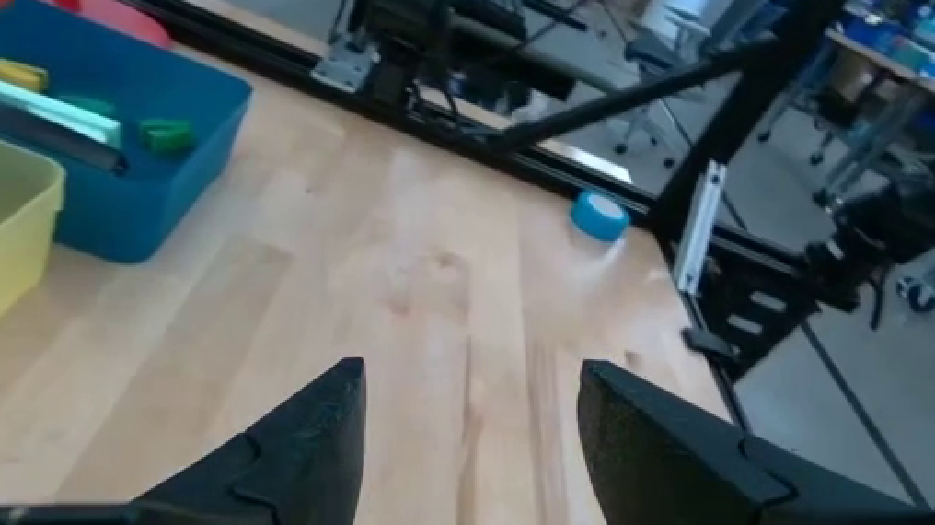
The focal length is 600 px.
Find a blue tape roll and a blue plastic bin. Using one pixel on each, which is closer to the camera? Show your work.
Blue tape roll: at (599, 214), depth ≈ 64.0 cm
Blue plastic bin: at (124, 212), depth ≈ 34.4 cm
Compare the depths: 34.4 < 64.0
Closer to the camera: blue plastic bin
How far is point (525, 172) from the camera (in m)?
0.689
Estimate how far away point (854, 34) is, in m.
3.843
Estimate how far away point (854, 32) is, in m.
3.844
